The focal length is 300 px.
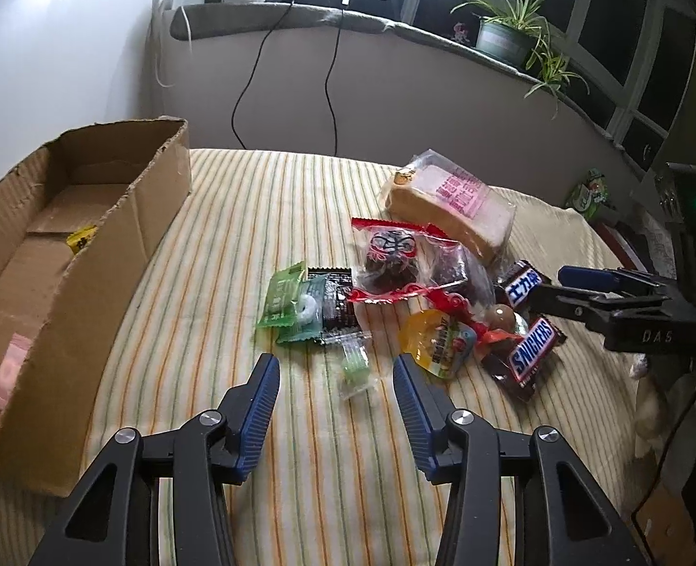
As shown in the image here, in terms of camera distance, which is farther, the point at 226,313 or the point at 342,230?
the point at 342,230

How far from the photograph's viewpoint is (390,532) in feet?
0.319

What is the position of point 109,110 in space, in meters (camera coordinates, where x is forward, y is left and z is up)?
(0.314, 0.393, 0.290)

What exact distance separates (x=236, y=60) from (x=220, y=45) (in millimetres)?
48

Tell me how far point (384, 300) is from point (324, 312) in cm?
3.4

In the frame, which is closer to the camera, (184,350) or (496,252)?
(184,350)

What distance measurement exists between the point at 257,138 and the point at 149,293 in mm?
497

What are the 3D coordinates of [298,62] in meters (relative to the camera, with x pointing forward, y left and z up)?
(0.443, 0.087, 0.413)

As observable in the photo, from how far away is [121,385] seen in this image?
111 mm

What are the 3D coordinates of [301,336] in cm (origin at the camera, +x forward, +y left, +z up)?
(15.0, 2.3, -2.7)

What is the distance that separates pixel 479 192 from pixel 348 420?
0.731ft

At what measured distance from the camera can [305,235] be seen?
8.40 inches

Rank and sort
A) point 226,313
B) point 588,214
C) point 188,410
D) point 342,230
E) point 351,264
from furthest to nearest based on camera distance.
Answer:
1. point 588,214
2. point 342,230
3. point 351,264
4. point 226,313
5. point 188,410

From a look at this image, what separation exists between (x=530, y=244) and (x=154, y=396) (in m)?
0.356

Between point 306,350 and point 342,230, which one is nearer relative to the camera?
point 306,350

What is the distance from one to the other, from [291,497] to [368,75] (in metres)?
0.628

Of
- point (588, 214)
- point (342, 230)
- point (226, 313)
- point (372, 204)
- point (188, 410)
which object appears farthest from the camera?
point (588, 214)

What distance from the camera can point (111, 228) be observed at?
10.6 cm

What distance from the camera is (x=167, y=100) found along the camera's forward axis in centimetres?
43.9

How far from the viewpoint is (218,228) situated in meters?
0.200

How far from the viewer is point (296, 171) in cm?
27.3

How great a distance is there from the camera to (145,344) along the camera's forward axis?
130mm

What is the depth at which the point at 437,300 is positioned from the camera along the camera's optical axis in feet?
0.548
